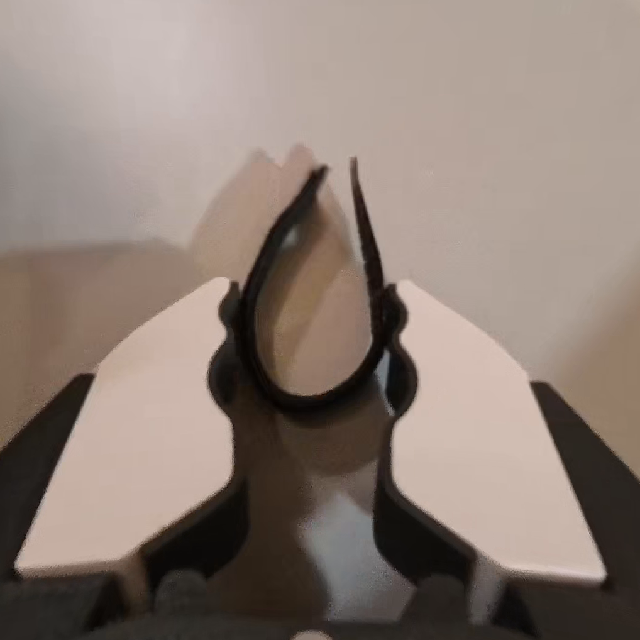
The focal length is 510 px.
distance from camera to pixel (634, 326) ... 150 mm.
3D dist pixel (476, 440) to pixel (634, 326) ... 97 mm.
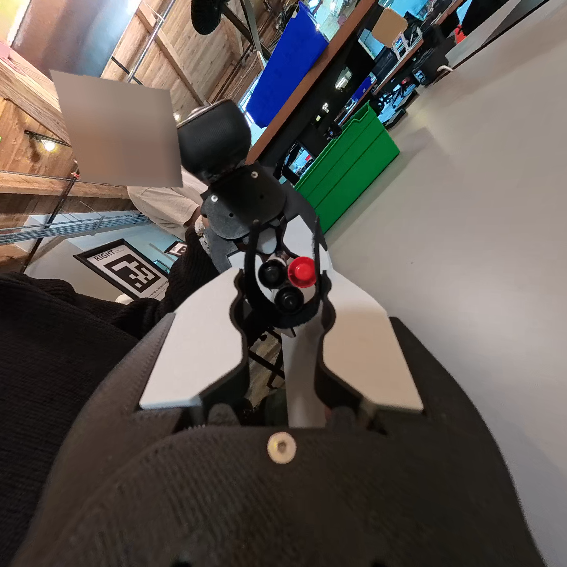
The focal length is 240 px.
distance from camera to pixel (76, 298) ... 324 mm.
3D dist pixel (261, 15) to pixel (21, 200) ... 5256 mm.
